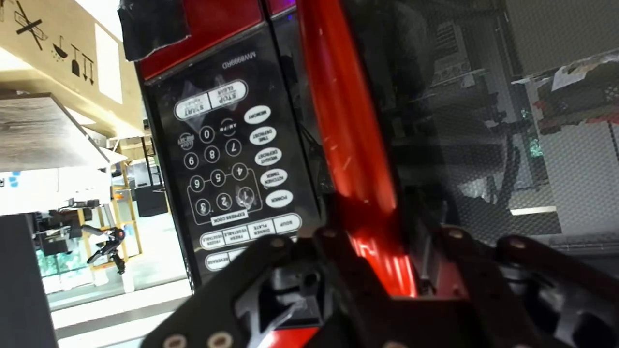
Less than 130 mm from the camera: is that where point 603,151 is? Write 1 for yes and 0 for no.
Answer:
0
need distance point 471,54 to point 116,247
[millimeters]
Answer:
1549
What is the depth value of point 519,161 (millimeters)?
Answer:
178
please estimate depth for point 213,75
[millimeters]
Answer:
212
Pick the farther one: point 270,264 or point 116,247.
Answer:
point 116,247
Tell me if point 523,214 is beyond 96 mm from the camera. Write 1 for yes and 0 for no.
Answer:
1
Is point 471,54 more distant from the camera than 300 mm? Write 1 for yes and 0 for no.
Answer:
0
